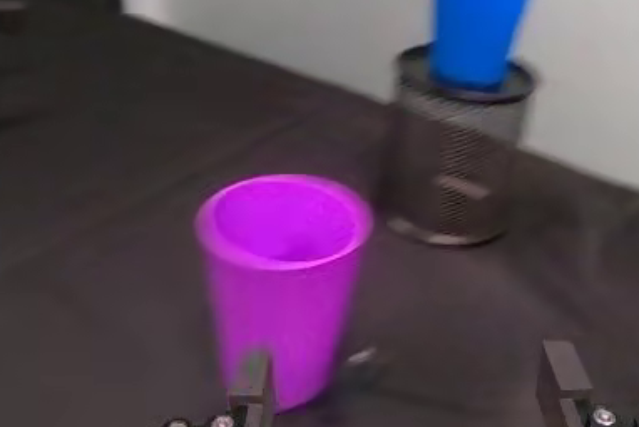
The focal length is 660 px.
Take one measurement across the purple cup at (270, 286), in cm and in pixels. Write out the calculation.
Real span ~ 5.7 cm
Opposite edges: (205, 269), (348, 307)
Span in pixels = sqrt((348 - 205)**2 + (307 - 269)**2) = 148 px
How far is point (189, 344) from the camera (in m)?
0.300
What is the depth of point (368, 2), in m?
0.902
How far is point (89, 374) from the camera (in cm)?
27.8
